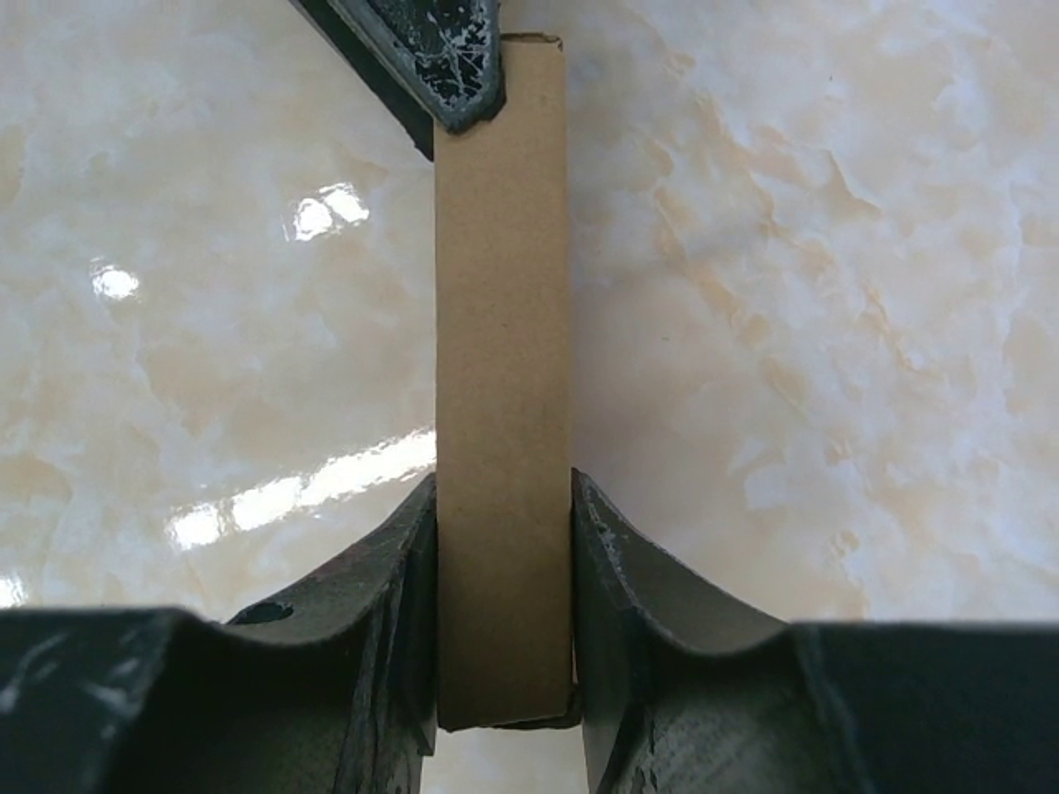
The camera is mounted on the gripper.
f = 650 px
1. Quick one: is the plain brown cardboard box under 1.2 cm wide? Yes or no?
No
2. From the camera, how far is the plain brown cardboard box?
11.7 cm
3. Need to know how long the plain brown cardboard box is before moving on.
11.5 cm
